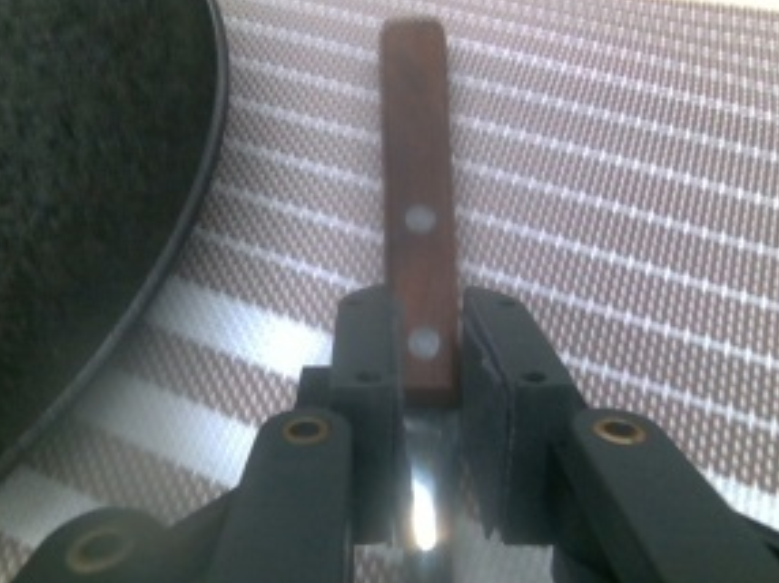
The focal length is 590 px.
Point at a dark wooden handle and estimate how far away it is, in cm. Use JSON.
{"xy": [415, 85], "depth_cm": 10.8}
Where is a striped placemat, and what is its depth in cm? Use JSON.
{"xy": [663, 183], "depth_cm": 12.9}
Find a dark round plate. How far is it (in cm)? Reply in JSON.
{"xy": [110, 333], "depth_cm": 9.4}
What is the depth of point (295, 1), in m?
0.167
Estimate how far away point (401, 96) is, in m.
0.107
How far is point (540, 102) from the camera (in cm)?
14.2
